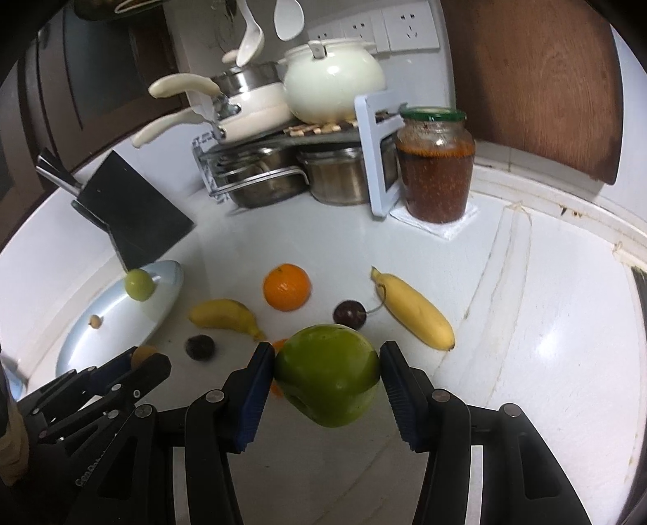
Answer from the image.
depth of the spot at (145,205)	373 millimeters.
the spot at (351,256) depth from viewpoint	299 millimeters.
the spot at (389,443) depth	135 millimeters.
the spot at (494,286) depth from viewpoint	215 millimeters.
